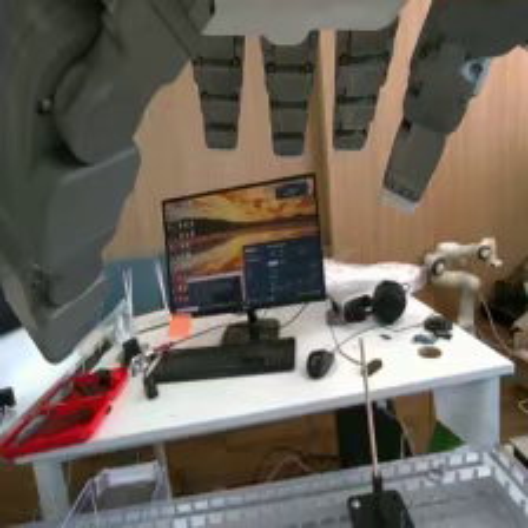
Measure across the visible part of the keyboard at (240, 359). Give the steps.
Actual size ~ 41.8 cm
Opposite edges: (153, 369), (294, 354)
Size in pixels = sqrt((294 - 153)**2 + (369 - 354)**2) = 142 px
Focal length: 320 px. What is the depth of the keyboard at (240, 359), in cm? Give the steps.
Distance = focal length * actual size / size in pixels = 320 * 41.8 / 142 = 94.2 cm
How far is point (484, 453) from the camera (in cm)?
45.2
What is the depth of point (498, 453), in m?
0.448
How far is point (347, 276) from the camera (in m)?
1.110
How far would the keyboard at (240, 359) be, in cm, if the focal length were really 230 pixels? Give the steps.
Distance = focal length * actual size / size in pixels = 230 * 41.8 / 142 = 67.7 cm
